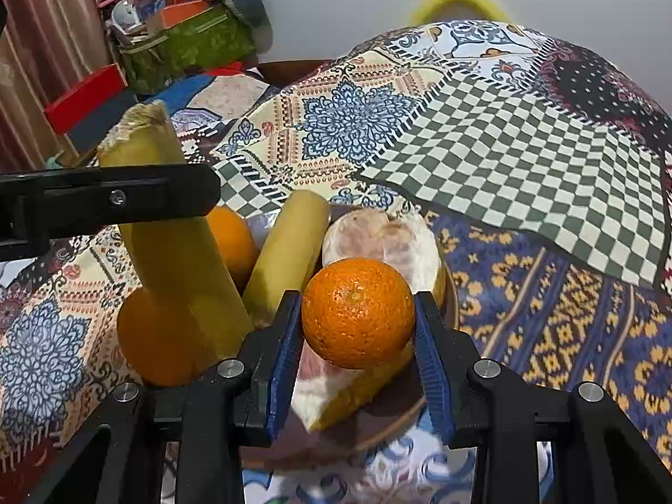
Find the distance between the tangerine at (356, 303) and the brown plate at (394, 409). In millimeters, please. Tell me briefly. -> The estimated distance from the brown plate at (394, 409) to the tangerine at (356, 303) is 76 mm.
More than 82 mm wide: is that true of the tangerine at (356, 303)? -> no
